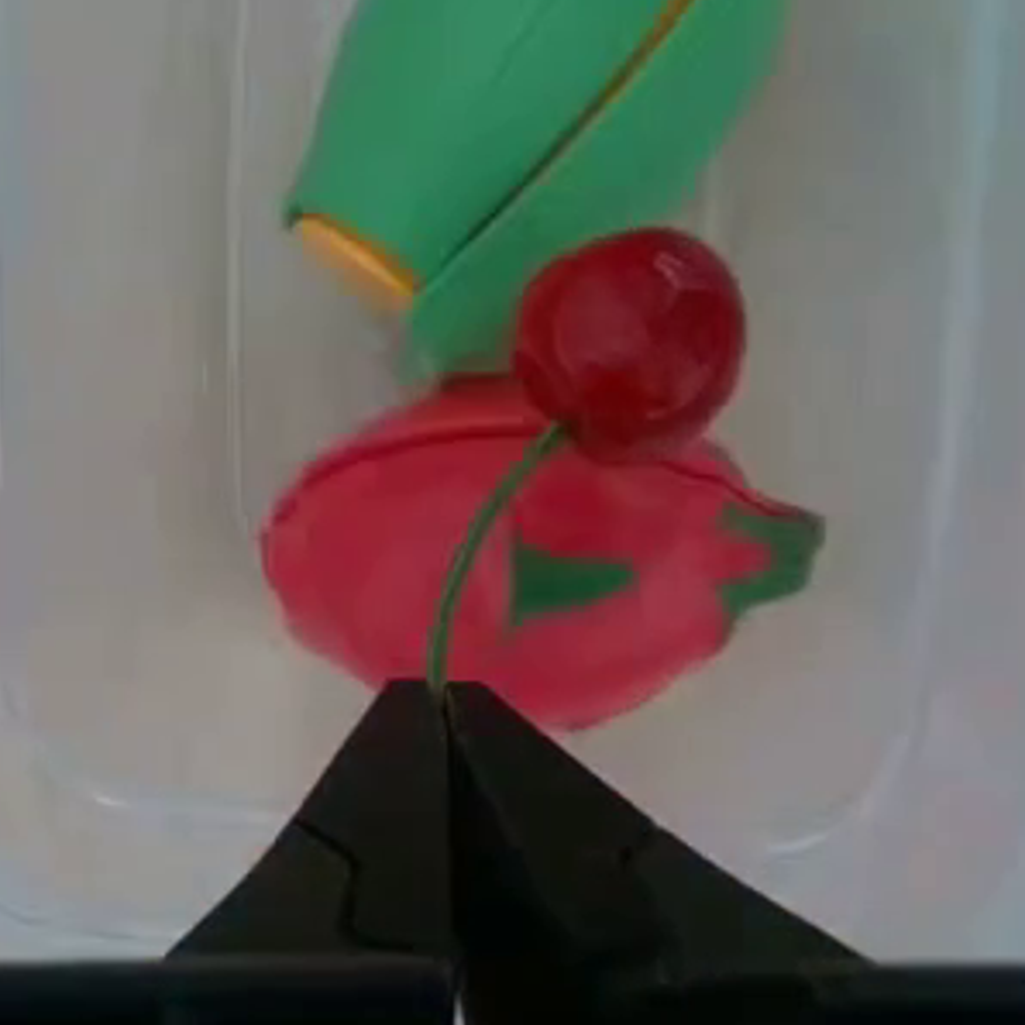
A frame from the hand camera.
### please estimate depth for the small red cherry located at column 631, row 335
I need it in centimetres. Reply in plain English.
11.6 cm, roughly.

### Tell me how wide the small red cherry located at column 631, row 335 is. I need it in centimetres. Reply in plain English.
I'd estimate 2.5 cm.

